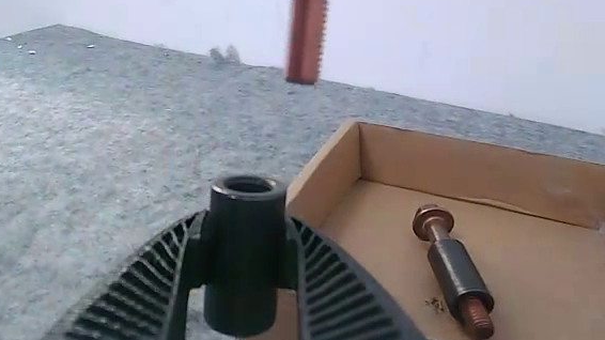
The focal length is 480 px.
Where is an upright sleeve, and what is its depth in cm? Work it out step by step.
Position in the image: (243, 269)
Edge pixels: (242, 175), (250, 335)
Apparent size = √((250 − 242)² + (335 − 175)²) = 160 px
True size ≈ 3.9 cm
Depth = focal length × true size / apparent size = 480 × 3.9 / 160 = 11.7 cm
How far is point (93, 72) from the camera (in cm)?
49.0
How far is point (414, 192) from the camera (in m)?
0.29
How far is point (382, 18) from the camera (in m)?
0.43
